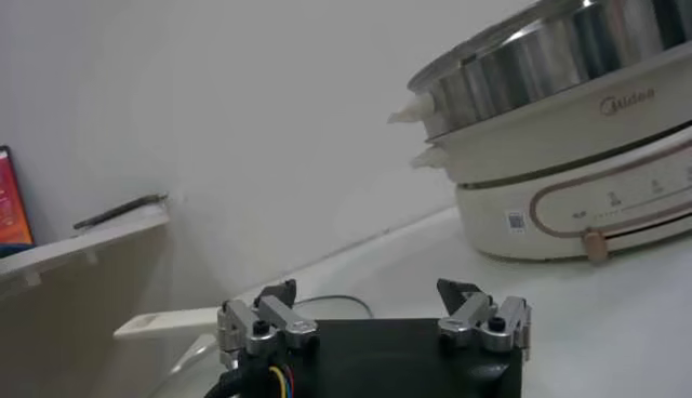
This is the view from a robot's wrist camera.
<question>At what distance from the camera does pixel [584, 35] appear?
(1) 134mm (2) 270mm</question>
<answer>(2) 270mm</answer>
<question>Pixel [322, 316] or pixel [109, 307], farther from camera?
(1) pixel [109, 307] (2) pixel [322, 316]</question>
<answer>(1) pixel [109, 307]</answer>
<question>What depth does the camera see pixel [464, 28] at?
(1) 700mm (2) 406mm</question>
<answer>(1) 700mm</answer>
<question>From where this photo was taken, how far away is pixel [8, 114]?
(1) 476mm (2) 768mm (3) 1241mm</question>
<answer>(2) 768mm</answer>
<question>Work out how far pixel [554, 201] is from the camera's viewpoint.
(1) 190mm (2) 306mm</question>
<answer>(2) 306mm</answer>
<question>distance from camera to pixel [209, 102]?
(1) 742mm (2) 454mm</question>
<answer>(1) 742mm</answer>
